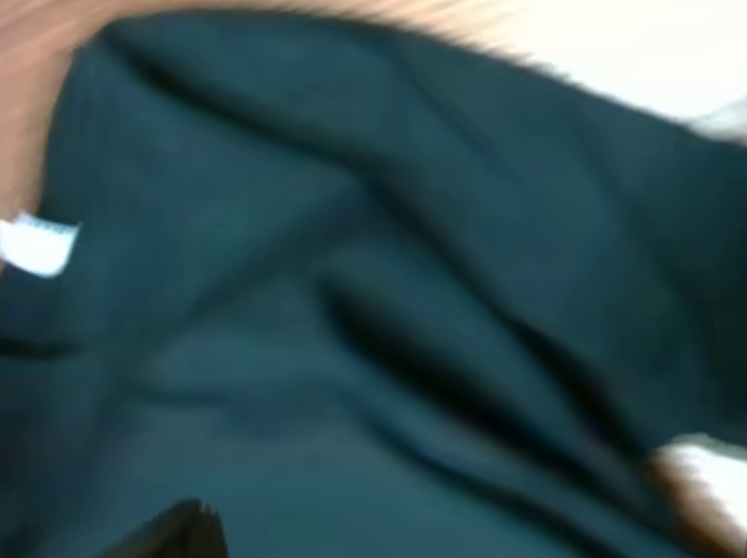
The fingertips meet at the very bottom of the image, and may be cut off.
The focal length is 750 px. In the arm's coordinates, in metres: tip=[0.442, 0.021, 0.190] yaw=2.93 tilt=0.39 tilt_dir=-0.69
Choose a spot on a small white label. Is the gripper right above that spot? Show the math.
Small white label: pixel (33, 239)
Where the gripper would land: (664, 245)
Error right in the picture ≈ -0.308 m
Error up in the picture ≈ -0.022 m
Picture right, in the arm's axes = (cos(yaw), sin(yaw)) = (cos(2.93), sin(2.93)) = (-0.978, 0.210)
Picture up, in the arm's axes = (-sin(yaw), cos(yaw)) = (-0.210, -0.978)
Move = error right * picture right + error up * picture up = -0.308 * (-0.978, 0.210) + (-0.022) * (-0.210, -0.978) = (0.306, -0.043) m
Target = tip + move = (0.442, 0.021) + (0.306, -0.043) = (0.748, -0.022) m
Length of the move = sqrt(0.306^2 + (-0.043)^2) = 0.309 m
Lined up (within 0.02 m)? 0.309 >= 0.02, so no
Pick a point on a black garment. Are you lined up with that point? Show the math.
Black garment: pixel (430, 283)
Where the gripper would land: (664, 245)
Error right in the picture ≈ -0.091 m
Error up in the picture ≈ -0.024 m
Picture right, in the arm's axes = (cos(yaw), sin(yaw)) = (cos(2.93), sin(2.93)) = (-0.978, 0.210)
Picture up, in the arm's axes = (-sin(yaw), cos(yaw)) = (-0.210, -0.978)
Move = error right * picture right + error up * picture up = -0.091 * (-0.978, 0.210) + (-0.024) * (-0.210, -0.978) = (0.094, 0.004) m
Target = tip + move = (0.442, 0.021) + (0.094, 0.004) = (0.536, 0.025) m
Length of the move = sqrt(0.094^2 + 0.004^2) = 0.094 m
Lined up (within 0.02 m)? 0.094 >= 0.02, so no
